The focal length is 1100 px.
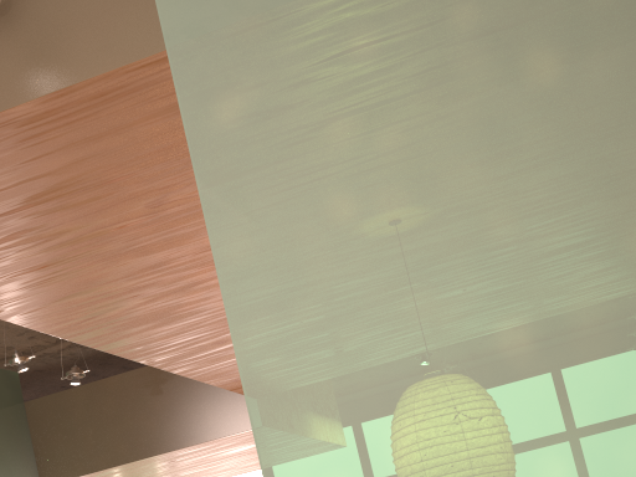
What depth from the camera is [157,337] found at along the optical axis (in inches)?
186

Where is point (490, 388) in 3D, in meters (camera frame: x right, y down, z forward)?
(0.17, 0.14, 1.06)

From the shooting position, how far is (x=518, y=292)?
42.3 inches

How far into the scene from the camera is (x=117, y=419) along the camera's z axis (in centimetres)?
690

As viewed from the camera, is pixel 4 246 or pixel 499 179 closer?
pixel 499 179

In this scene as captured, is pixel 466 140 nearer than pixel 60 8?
Yes

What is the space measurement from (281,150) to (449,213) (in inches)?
7.5

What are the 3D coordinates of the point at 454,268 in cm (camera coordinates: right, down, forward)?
(13, 3, 110)

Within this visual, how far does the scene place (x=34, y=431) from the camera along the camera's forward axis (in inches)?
277

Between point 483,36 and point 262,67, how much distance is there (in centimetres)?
23

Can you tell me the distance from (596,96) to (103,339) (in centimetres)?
369

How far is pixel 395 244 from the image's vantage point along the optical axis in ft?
3.67

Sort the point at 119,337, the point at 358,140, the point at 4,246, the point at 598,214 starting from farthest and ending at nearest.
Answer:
the point at 119,337 → the point at 4,246 → the point at 358,140 → the point at 598,214

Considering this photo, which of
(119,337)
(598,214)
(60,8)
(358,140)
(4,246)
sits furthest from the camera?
(119,337)

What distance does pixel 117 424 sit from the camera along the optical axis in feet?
22.6

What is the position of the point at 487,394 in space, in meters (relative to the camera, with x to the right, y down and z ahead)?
(0.16, 0.15, 1.06)

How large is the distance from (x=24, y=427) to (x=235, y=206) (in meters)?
6.22

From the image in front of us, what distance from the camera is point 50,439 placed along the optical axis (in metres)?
7.00

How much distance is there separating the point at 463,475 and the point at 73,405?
6.26m

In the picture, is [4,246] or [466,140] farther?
[4,246]

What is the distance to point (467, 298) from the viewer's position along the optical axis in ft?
3.56

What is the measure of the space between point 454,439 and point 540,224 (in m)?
0.22

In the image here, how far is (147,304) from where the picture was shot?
4.23 meters
